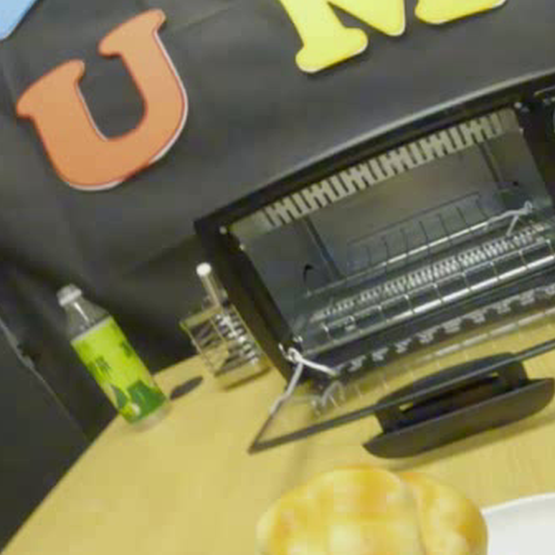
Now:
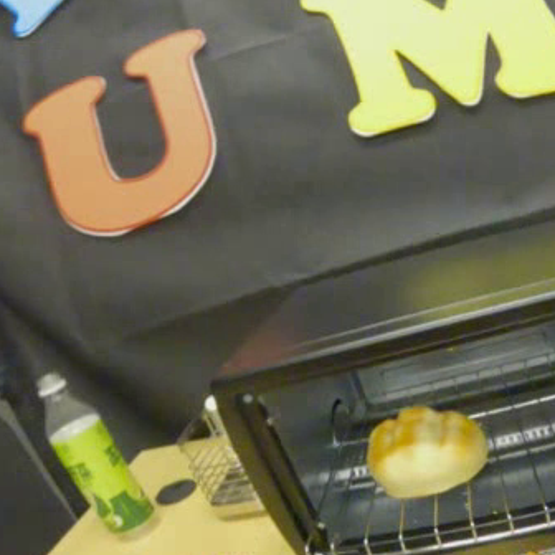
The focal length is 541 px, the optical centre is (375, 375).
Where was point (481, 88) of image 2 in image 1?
[404, 20]
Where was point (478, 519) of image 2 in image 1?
[416, 301]
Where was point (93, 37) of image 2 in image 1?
[66, 29]
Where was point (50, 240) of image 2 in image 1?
[52, 201]
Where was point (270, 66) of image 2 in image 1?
[223, 30]
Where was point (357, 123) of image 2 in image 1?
[304, 63]
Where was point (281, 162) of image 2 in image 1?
[245, 104]
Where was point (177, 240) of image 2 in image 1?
[164, 181]
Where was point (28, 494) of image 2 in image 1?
[52, 432]
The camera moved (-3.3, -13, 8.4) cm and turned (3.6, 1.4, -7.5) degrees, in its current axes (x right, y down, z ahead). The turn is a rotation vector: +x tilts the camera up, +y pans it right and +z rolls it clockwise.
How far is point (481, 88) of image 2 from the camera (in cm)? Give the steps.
In image 1: (404, 20)
Lens distortion: too large to triangulate
Estimated depth ≈ 58.6 cm
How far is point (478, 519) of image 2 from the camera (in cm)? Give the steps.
In image 1: (416, 301)
Lens distortion: too large to triangulate
Estimated depth ≈ 33.3 cm
